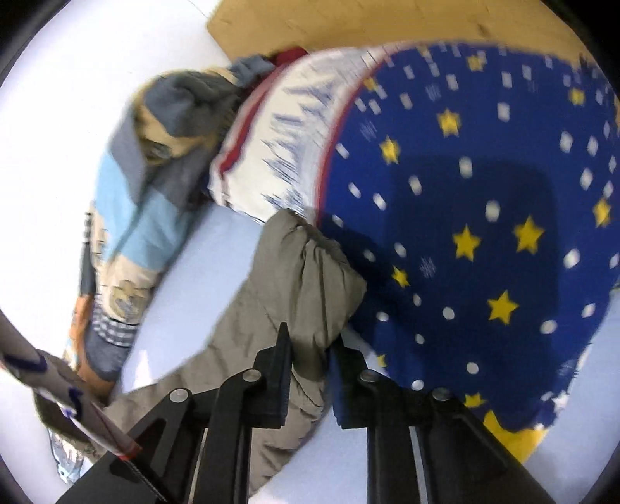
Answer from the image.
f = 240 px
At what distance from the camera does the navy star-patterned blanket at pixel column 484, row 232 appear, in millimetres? 94
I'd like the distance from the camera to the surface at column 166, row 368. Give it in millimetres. 273
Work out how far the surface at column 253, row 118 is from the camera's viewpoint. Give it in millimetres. 271
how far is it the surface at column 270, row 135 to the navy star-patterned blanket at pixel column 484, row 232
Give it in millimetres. 233
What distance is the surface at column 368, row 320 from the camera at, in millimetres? 155
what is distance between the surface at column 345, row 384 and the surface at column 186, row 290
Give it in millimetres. 317
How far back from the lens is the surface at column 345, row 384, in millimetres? 73
